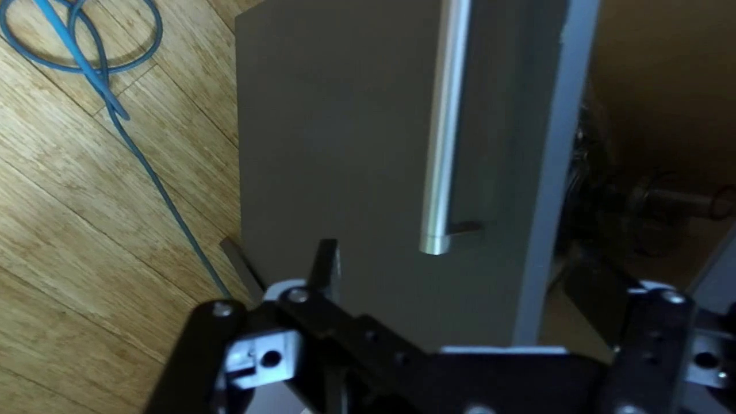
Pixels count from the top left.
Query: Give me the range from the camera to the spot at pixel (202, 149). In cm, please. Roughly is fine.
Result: ~80 cm
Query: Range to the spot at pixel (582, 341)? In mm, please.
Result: ~924 mm
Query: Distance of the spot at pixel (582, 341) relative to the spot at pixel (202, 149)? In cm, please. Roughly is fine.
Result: ~89 cm
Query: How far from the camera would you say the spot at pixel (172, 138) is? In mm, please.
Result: ~772 mm
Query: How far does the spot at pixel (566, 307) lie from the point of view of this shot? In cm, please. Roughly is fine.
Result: ~99 cm
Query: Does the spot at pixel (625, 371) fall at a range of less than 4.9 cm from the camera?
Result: No
